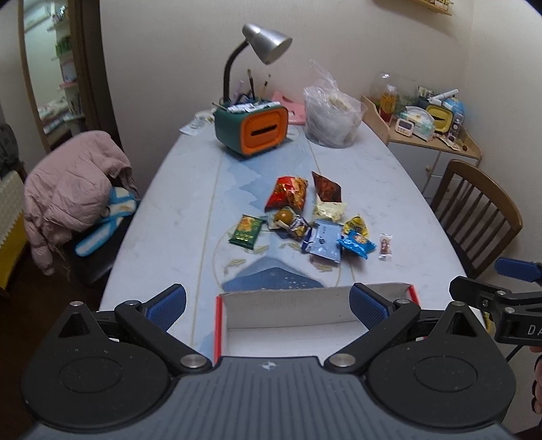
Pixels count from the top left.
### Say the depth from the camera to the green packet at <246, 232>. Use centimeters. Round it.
52

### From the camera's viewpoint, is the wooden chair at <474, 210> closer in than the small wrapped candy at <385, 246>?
No.

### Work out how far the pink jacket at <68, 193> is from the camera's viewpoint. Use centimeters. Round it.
75

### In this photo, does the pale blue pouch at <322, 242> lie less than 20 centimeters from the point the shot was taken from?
No.

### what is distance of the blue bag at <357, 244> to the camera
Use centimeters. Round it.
47

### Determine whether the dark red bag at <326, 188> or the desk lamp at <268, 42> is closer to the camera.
dark red bag

